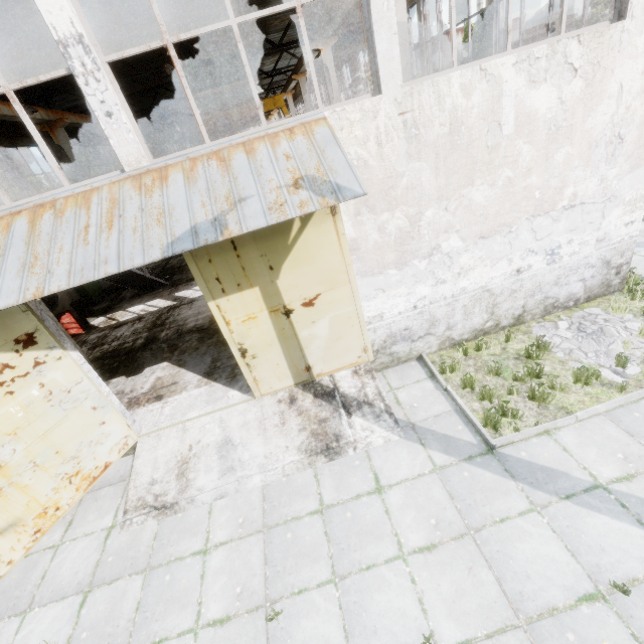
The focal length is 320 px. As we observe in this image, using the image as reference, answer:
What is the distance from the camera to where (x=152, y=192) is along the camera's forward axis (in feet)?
15.0

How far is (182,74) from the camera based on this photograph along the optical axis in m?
4.56

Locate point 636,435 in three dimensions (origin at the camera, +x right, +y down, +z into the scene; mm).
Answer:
(4917, 1770, 5035)

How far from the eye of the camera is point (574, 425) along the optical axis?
5422 mm

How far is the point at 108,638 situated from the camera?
4.58 metres

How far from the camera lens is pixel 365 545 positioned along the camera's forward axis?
4719mm

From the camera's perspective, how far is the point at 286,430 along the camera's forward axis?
21.9 feet

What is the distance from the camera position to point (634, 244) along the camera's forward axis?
728 cm

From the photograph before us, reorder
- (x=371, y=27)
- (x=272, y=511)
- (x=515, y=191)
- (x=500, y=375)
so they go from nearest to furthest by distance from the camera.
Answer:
(x=371, y=27) → (x=272, y=511) → (x=515, y=191) → (x=500, y=375)

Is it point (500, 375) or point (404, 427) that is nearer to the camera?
point (404, 427)

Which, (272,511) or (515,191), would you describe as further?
(515,191)

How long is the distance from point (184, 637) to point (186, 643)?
0.08m

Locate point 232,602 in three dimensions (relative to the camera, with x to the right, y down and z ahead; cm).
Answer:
(-126, 397, 456)

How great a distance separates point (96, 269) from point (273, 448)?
4.42 metres

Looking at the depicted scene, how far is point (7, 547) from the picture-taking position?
17.5ft

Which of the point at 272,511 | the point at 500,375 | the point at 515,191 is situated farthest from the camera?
the point at 500,375

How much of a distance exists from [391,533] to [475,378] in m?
3.40

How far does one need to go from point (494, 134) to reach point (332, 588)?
297 inches

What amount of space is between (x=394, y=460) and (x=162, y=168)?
19.9 ft

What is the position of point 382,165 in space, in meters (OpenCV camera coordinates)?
(1.04, -2.67, 5.49)

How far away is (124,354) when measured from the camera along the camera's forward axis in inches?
436

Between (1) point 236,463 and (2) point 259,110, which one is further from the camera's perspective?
(1) point 236,463

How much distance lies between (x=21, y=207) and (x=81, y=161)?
526 inches
